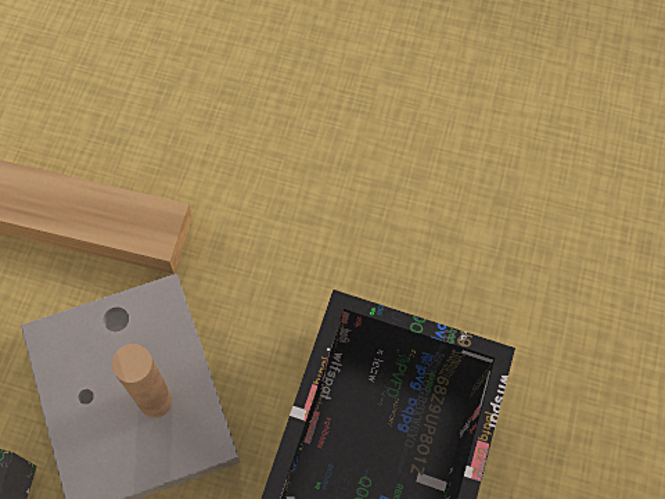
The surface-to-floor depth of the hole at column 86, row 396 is 0.5 centimeters.
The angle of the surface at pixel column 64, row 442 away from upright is 90°.
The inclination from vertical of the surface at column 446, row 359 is 0°.
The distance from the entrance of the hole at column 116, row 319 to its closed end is 0.6 centimeters.
